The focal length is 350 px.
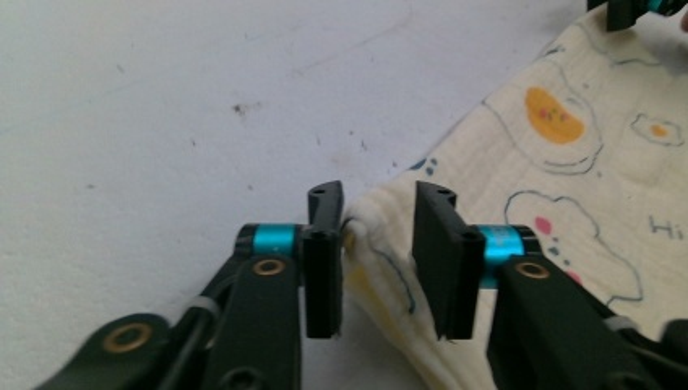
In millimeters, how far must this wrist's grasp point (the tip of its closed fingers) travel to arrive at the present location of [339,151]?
53

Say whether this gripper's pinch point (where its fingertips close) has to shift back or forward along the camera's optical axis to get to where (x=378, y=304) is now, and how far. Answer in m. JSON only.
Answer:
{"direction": "back", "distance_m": 0.020}

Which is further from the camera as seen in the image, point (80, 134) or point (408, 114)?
point (408, 114)

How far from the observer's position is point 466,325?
77 millimetres

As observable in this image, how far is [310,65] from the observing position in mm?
189

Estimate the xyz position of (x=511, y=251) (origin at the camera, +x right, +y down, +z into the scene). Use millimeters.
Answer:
(37, 12, 77)

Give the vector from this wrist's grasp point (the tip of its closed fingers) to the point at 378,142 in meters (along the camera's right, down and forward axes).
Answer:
(0.007, -0.032, 0.052)

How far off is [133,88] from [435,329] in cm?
15.7

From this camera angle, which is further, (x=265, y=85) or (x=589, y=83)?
(x=589, y=83)

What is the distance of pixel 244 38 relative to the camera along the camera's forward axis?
19.2cm

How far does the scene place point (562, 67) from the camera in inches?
8.60

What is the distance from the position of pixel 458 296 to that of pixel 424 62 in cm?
17.4

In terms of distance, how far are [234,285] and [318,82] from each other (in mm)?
140

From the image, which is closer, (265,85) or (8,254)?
(8,254)

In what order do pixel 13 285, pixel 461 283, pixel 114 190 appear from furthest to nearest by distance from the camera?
1. pixel 114 190
2. pixel 13 285
3. pixel 461 283

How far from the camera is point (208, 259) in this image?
118mm

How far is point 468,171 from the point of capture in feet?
0.496

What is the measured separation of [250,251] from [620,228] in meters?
0.174

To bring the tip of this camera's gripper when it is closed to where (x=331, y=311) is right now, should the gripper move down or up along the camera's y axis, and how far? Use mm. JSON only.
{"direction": "down", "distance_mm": 18}

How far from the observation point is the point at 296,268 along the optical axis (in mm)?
70

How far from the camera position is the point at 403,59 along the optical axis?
0.693 feet

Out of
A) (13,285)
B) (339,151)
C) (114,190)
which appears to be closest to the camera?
(13,285)

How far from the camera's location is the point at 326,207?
0.086 meters

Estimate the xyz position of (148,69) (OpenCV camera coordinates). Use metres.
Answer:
(-0.092, -0.059, 0.164)

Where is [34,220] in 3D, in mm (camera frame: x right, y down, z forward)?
(-101, 8, 114)

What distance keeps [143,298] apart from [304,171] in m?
0.073

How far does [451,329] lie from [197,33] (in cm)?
18.9
